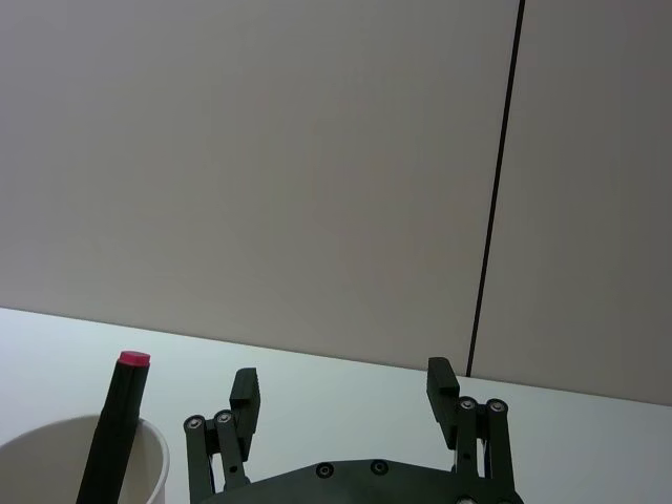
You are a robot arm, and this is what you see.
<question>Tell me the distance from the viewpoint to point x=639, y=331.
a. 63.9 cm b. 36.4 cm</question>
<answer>b.</answer>
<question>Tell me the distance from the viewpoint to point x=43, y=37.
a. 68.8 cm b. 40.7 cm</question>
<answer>b.</answer>
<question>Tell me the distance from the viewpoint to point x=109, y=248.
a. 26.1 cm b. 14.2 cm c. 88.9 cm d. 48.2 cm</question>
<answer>d.</answer>
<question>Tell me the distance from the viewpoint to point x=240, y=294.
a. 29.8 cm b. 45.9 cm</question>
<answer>b.</answer>
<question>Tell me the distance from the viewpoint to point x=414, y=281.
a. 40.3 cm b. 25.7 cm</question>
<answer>a.</answer>
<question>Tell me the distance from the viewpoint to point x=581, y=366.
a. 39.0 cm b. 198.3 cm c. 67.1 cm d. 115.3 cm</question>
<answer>a.</answer>
